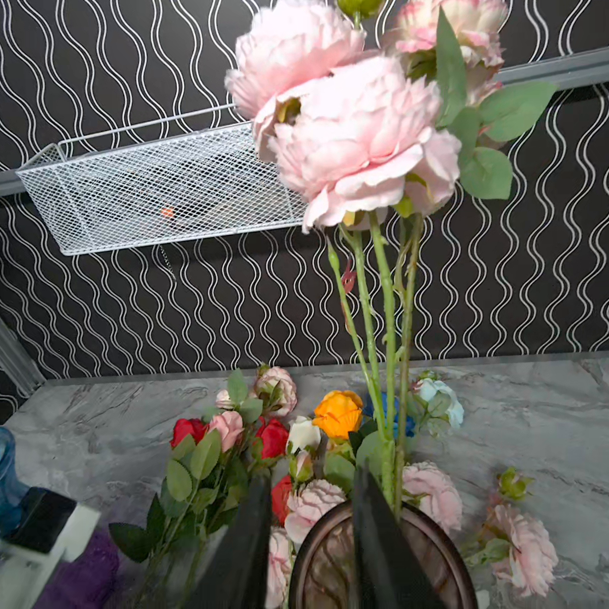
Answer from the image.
### Put a dot at the midpoint of the pink bloom at [426, 480] and the brown vase at [324, 572]: is the brown vase at [324, 572] to the dot's left or right?
(a) right
(b) left
b

### From the camera's view, the pink bloom at [426, 480] is on which side of the red bloom at [273, 432]: left or right?
(a) left
(b) right
b

### If someone denied that the brown vase at [324, 572] is nearer the camera than the red bloom at [273, 432], would they be right or wrong?
(a) right
(b) wrong
b

